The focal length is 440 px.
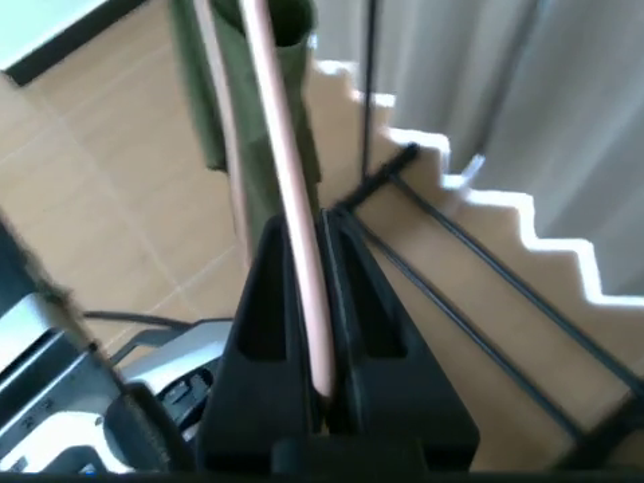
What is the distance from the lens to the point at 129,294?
1.120 m

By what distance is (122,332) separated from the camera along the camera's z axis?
1078mm

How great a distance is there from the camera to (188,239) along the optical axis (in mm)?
1147

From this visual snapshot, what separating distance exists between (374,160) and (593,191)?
497 millimetres

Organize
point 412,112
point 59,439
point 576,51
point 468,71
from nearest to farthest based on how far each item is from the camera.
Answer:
point 59,439
point 576,51
point 468,71
point 412,112

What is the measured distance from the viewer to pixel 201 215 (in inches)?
46.02

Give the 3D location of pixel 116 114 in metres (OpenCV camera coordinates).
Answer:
(-0.663, -0.409, 1.343)

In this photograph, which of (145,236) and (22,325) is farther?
(145,236)

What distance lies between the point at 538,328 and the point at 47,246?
1.300 meters

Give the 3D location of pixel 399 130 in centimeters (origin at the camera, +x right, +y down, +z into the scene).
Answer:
(20.2, -29.4, 119.0)

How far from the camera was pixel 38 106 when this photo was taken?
1.395 meters

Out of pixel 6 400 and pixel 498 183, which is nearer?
pixel 6 400

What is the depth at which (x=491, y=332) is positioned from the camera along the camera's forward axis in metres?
0.983

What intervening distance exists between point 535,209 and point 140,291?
997 millimetres

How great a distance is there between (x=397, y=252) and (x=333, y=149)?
1.112 feet

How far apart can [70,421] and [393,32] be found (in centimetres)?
95.4

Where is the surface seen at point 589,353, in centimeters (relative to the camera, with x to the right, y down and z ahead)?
(54.3, 22.9, 94.5)

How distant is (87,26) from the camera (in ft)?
4.841

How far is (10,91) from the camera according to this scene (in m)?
1.439

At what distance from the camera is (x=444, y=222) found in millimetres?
1080

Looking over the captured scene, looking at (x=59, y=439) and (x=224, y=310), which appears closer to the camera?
(x=59, y=439)

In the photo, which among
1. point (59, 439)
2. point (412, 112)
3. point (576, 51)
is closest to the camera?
point (59, 439)

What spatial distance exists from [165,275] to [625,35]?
3.378ft
